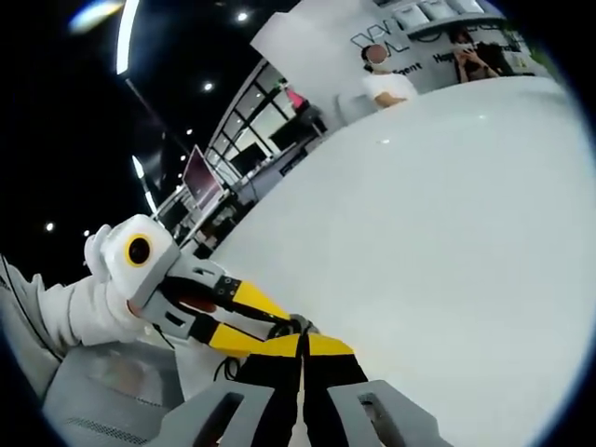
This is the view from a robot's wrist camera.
Relative to the camera, pixel x=457, y=265 sits at a depth of 10.1 cm.
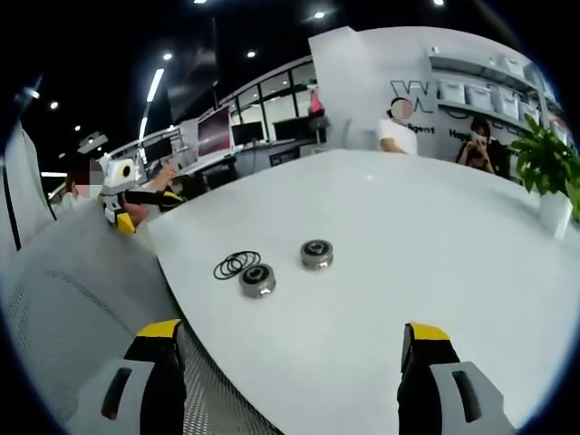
Relative to the camera, pixel x=295, y=154 sits at a depth of 221.0 cm.
